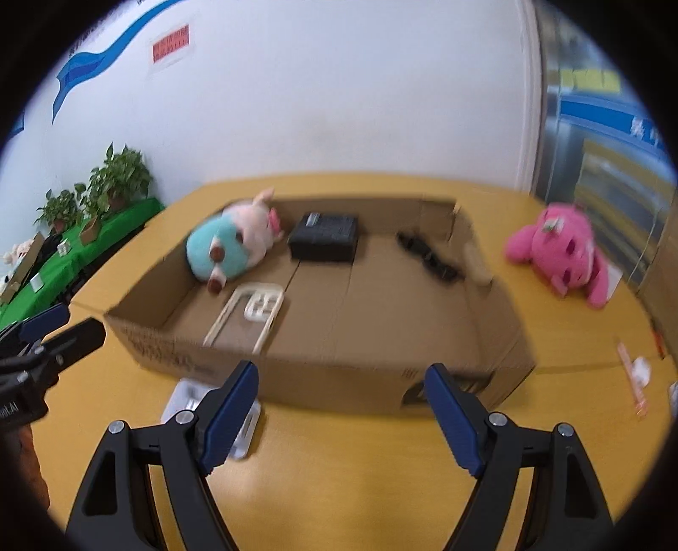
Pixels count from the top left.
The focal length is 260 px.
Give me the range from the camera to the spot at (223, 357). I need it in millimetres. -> About 199 mm.
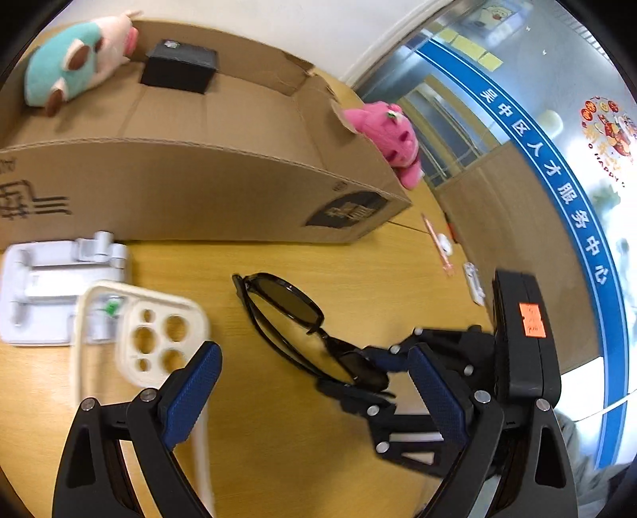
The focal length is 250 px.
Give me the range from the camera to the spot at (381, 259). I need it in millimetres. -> About 313 mm.
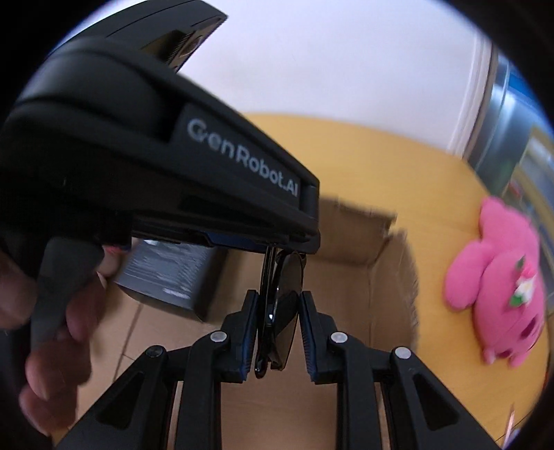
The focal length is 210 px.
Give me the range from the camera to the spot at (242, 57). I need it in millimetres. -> About 454 mm.
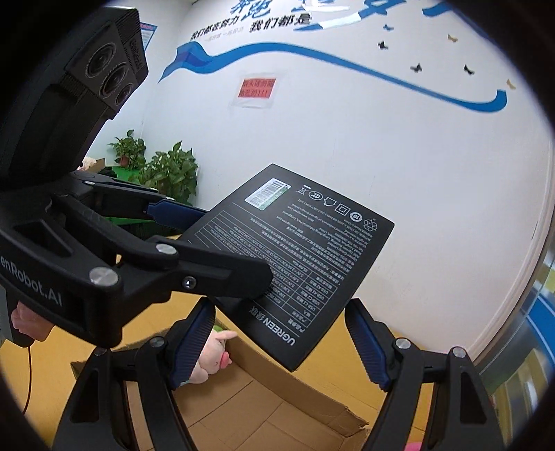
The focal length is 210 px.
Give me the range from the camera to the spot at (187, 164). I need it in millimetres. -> About 1145 mm.
